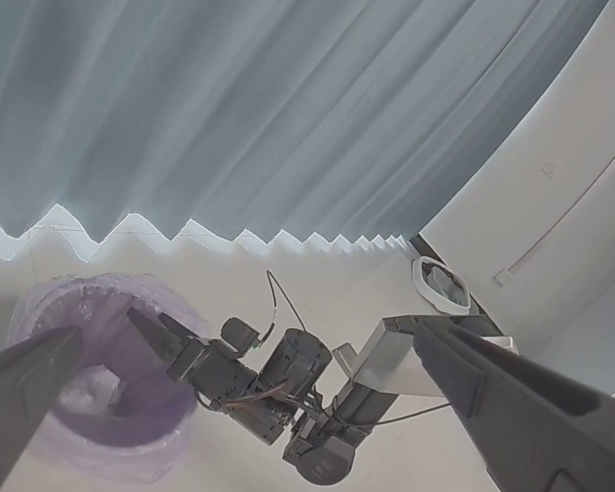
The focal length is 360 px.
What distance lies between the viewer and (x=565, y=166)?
72.54 inches

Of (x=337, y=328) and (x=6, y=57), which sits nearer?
(x=6, y=57)

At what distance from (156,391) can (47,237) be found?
17.64 inches

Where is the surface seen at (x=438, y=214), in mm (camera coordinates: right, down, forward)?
(821, -172, 2236)

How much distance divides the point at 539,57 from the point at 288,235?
4.546ft

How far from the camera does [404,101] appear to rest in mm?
1002

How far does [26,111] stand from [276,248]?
97.8cm

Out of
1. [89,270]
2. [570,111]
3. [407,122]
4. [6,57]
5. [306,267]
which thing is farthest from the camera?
[570,111]

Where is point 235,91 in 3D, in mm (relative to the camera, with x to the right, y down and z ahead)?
(-146, -318, 689)

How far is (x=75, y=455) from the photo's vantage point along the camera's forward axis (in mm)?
336

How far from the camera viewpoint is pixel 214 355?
1.250ft

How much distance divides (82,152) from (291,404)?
1.891ft

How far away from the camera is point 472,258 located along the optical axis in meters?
2.184

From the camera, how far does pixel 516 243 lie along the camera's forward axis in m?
2.046

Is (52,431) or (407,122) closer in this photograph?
(52,431)

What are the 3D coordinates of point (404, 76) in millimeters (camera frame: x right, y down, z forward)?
(280, -445, 905)

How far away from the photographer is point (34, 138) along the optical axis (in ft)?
1.460

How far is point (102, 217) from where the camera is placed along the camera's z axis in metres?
0.697

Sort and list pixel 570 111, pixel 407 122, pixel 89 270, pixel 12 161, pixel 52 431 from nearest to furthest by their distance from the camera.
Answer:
pixel 52 431 → pixel 12 161 → pixel 89 270 → pixel 407 122 → pixel 570 111

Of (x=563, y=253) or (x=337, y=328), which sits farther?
(x=563, y=253)

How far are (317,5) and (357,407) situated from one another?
2.133 ft

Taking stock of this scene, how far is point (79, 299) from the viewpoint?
1.331ft

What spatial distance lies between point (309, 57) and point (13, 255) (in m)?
0.728
